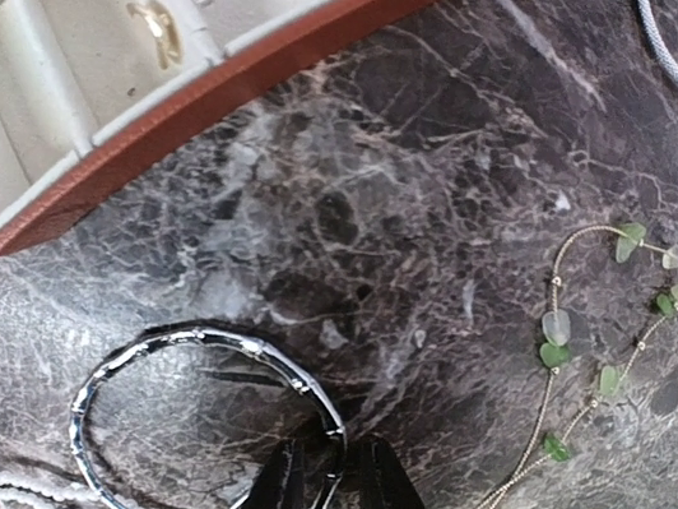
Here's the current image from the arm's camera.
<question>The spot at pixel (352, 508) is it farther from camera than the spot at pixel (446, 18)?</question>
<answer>yes</answer>
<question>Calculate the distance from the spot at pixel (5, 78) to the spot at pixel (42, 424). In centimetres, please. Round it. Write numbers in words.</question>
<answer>nine centimetres</answer>
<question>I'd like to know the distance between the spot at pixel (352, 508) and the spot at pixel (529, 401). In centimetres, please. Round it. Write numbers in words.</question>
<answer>five centimetres</answer>
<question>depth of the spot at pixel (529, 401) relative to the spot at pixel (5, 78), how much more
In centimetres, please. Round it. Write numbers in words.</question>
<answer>three centimetres</answer>
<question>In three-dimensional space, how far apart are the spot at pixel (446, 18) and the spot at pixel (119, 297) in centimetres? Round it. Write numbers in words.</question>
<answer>nine centimetres</answer>
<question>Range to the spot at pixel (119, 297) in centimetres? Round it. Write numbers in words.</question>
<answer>nine centimetres</answer>
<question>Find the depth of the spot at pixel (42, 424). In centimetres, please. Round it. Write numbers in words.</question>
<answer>nine centimetres</answer>
